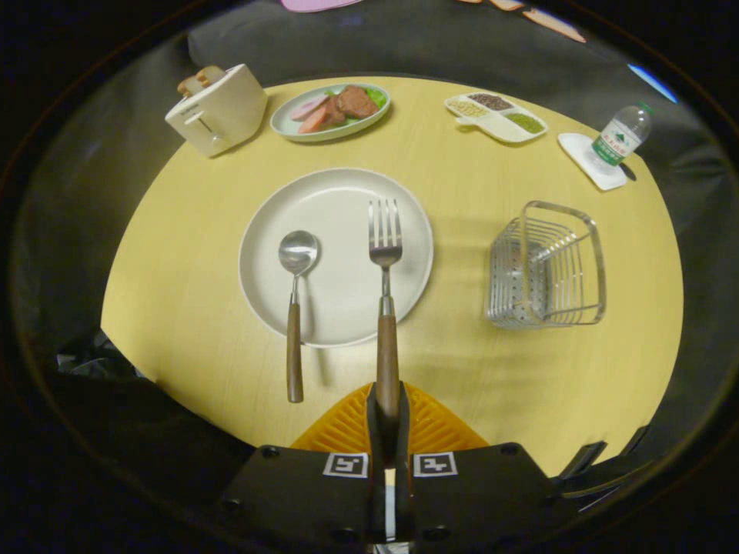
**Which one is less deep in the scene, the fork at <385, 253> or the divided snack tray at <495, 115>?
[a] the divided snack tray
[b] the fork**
b

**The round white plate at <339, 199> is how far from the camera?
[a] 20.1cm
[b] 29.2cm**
b

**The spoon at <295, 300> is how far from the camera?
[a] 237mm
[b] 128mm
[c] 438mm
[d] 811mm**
a

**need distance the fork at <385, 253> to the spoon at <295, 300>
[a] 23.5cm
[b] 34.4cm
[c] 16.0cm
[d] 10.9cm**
d

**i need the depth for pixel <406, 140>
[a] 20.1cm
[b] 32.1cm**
b

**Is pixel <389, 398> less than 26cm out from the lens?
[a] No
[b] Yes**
b

